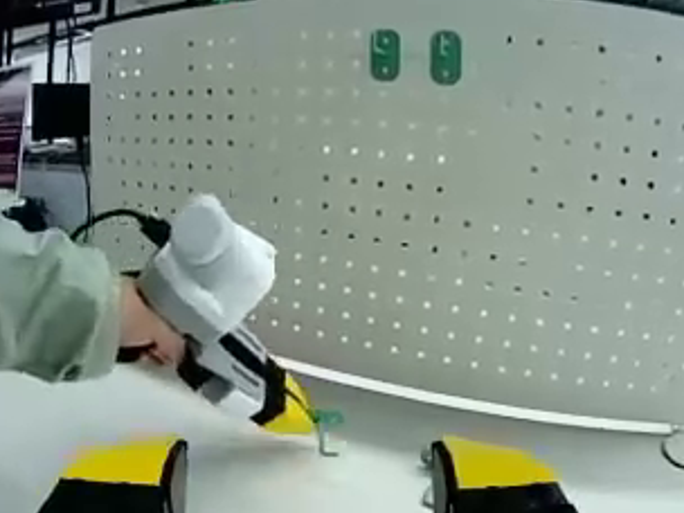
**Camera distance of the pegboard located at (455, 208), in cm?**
38.8 centimeters

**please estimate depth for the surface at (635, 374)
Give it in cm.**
36.7 centimeters

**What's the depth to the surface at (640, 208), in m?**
0.332 meters

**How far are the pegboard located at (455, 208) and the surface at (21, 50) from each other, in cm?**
611.5 centimeters

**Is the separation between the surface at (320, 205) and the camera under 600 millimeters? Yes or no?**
Yes

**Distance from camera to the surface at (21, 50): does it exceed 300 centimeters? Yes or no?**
Yes

